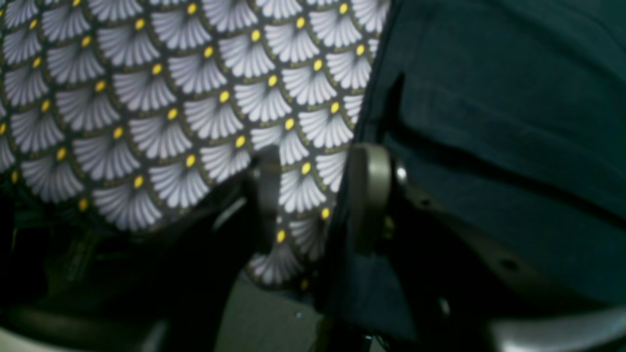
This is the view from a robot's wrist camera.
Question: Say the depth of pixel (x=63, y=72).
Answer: 13.7 centimeters or so.

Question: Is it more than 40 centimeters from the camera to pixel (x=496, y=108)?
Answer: nope

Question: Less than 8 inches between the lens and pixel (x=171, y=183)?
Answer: yep

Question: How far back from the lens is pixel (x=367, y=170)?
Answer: It's roughly 9.1 centimeters from the lens.

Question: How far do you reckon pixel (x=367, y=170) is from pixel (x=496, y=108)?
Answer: About 12.8 centimeters.

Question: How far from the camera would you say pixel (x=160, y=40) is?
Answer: Looks like 14.5 centimeters.

